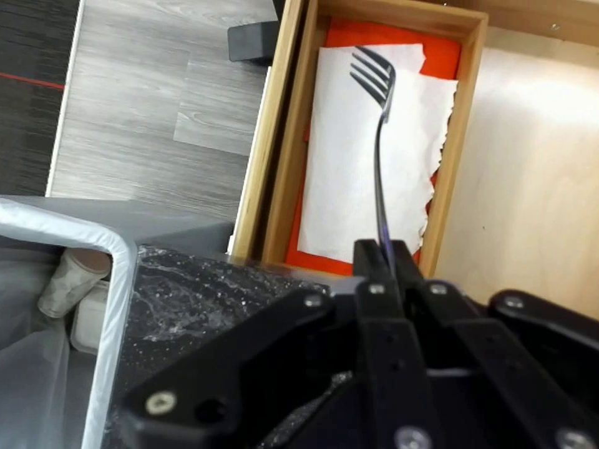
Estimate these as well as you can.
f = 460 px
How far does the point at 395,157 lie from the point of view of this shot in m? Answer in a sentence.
That's 0.452 metres.

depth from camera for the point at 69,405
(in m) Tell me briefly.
0.729 metres, roughly.

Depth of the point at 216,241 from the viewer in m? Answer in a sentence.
The point at 216,241 sits about 1.034 metres away.

